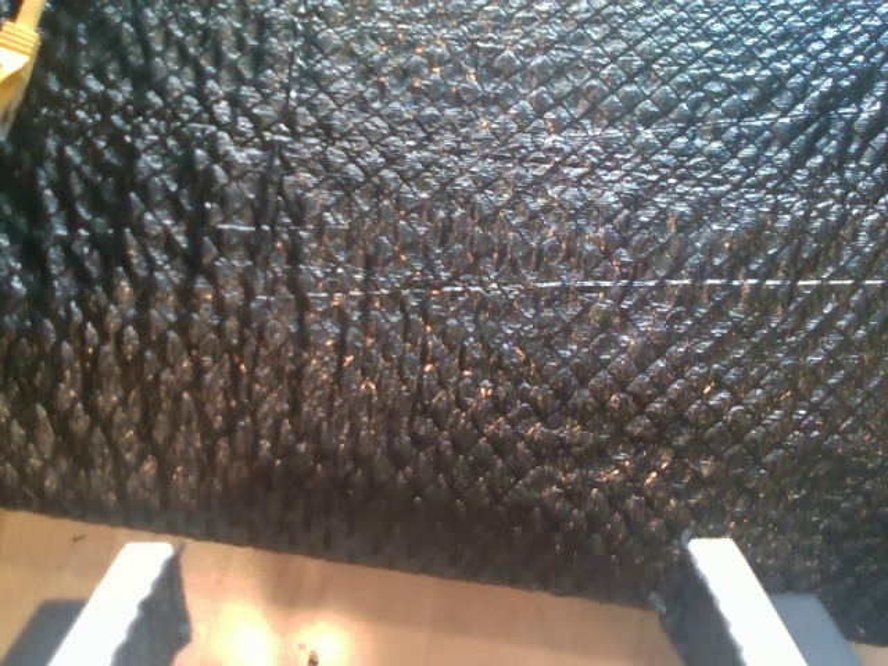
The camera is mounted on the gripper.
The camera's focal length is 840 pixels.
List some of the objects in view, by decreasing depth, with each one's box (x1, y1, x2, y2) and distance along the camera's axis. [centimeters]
1. black textured mat: [0, 0, 888, 642], 27.0 cm
2. yellow brush: [0, 0, 47, 140], 26.4 cm

